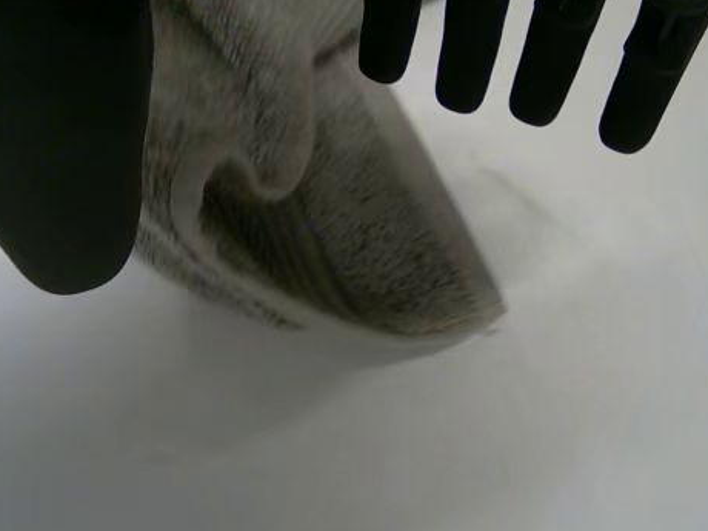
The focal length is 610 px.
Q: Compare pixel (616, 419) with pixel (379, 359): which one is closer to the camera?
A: pixel (379, 359)
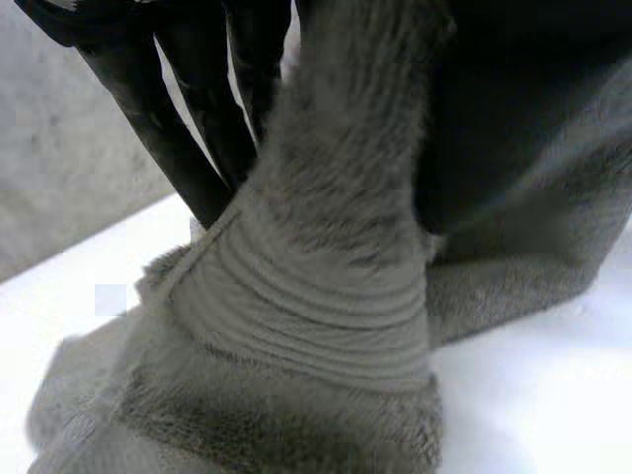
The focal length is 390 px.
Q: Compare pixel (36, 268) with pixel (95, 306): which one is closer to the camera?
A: pixel (95, 306)
